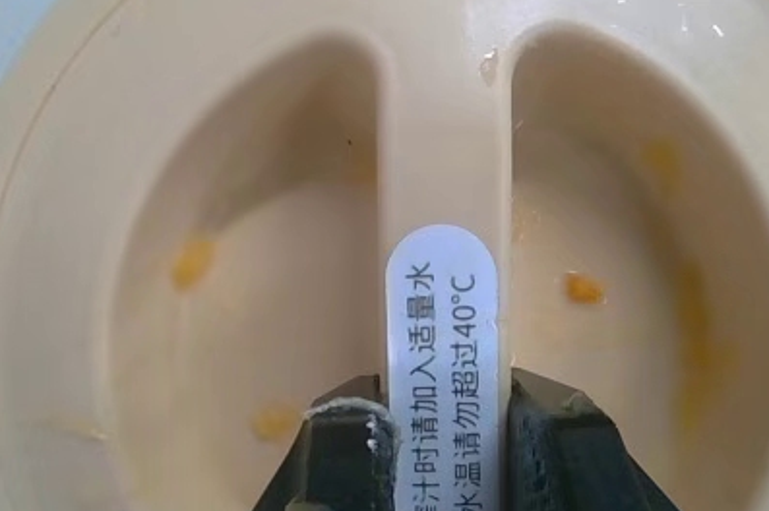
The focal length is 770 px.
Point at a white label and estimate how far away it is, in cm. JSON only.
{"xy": [442, 388], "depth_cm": 9.2}
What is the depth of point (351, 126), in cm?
10.7
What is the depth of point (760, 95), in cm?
10.0
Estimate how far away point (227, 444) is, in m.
0.11
